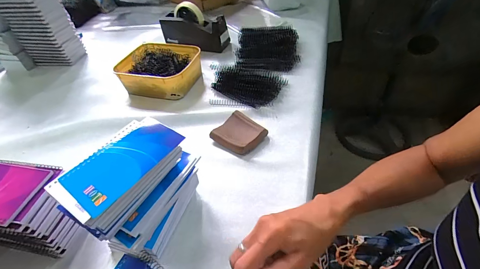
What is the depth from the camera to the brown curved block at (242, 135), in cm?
50.4
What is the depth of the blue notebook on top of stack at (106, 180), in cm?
30.1
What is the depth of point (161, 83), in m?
0.63
